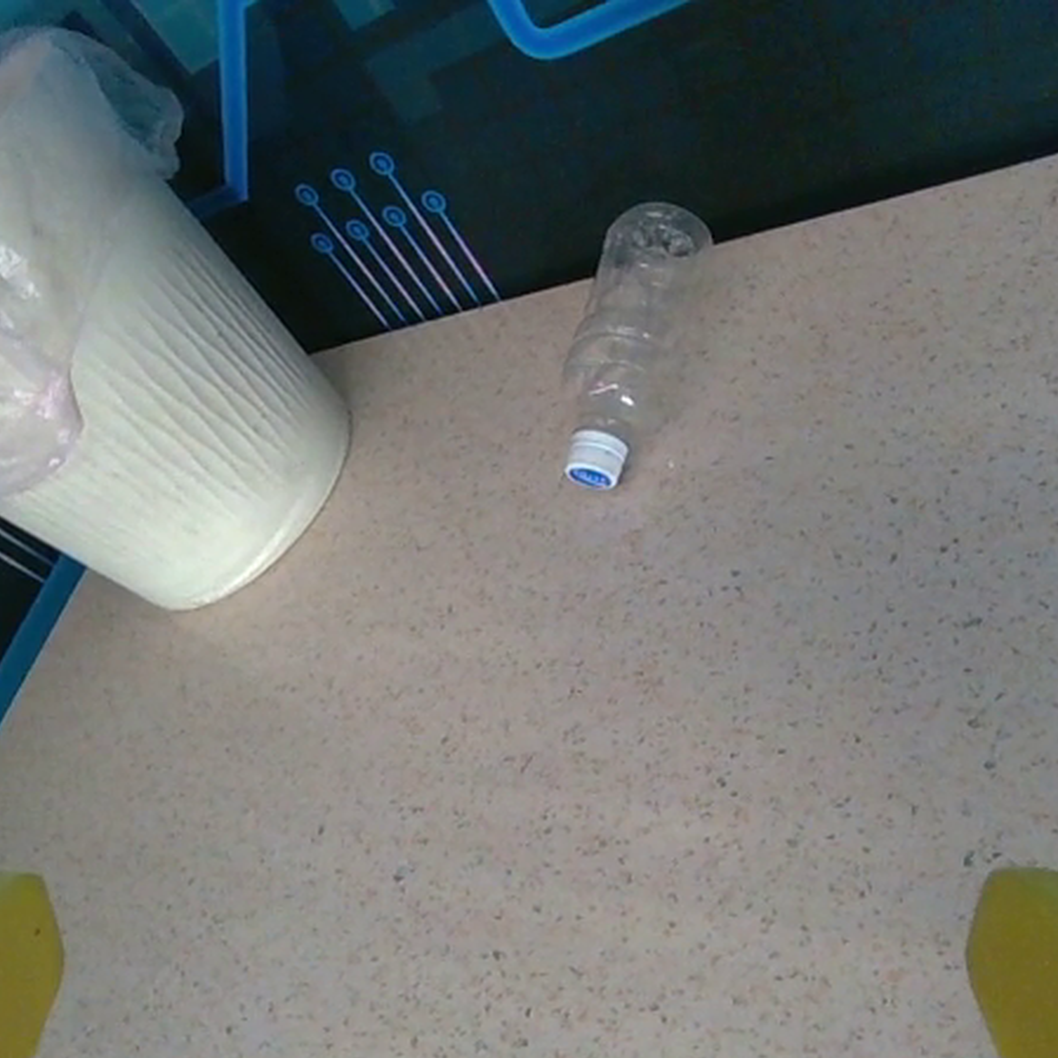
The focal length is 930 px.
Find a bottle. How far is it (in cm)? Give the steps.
Position in the image: (620, 354)
Edge pixels: (583, 483), (668, 206)
Span in pixels = sqrt((668 - 583)^2 + (483 - 206)^2) = 290 px
Real span: about 16.6 cm
Distance from the camera = focal length * real span / span in pixels = 930 * 16.6 / 290 = 53.2 cm
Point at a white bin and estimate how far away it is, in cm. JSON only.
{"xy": [201, 465], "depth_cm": 58.6}
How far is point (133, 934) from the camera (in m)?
0.527
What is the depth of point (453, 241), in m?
0.669
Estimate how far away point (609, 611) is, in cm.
47.2
